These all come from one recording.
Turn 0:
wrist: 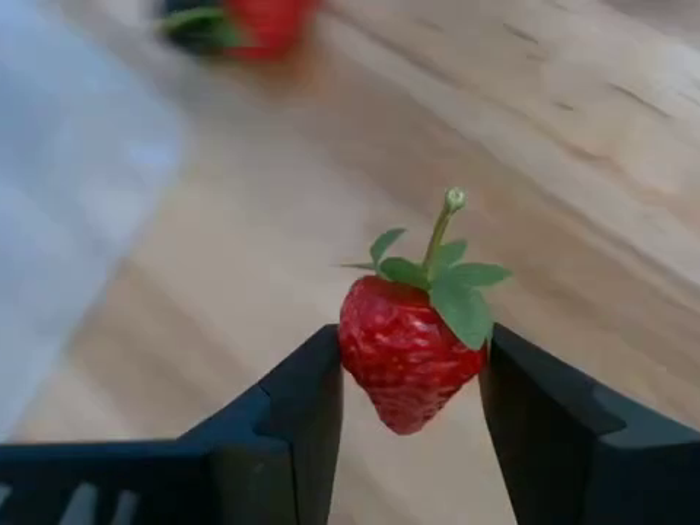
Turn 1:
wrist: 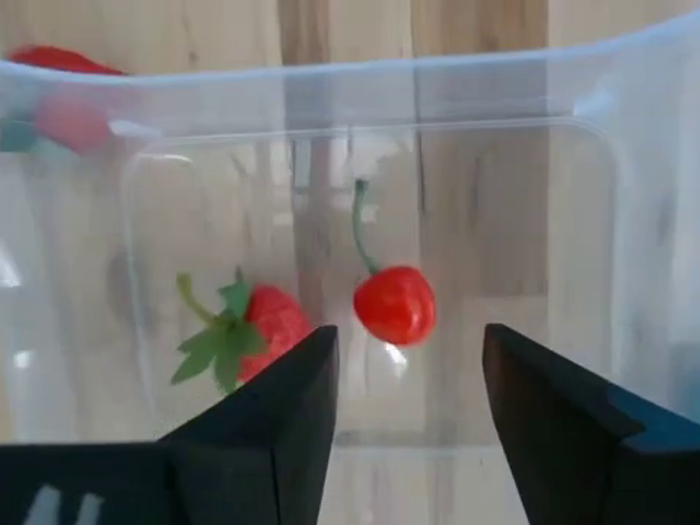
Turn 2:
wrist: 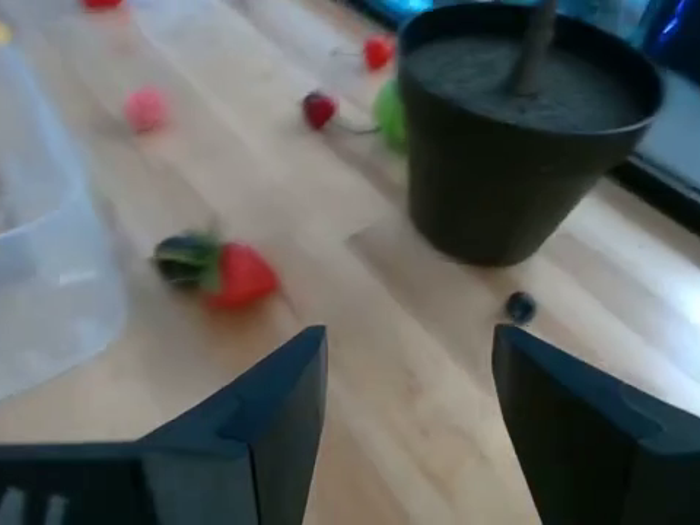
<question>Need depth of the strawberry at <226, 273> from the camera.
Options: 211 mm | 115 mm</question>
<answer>211 mm</answer>
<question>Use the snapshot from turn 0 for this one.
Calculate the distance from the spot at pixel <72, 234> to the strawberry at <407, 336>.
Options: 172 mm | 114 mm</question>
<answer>172 mm</answer>
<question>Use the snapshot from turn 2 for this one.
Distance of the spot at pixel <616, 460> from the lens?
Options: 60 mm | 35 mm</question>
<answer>60 mm</answer>
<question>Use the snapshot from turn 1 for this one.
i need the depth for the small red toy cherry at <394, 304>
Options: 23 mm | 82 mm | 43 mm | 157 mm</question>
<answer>157 mm</answer>
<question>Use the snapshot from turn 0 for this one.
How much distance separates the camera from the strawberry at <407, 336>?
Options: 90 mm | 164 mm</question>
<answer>90 mm</answer>
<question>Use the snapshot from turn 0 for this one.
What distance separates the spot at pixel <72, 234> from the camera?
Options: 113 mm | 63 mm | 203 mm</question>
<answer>203 mm</answer>
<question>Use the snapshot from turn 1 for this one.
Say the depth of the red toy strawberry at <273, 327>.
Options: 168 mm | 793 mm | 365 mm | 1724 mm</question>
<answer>168 mm</answer>
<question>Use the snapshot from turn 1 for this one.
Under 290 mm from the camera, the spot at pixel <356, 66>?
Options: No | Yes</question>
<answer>Yes</answer>
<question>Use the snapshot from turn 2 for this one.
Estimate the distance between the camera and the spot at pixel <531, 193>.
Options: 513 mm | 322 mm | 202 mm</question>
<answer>202 mm</answer>
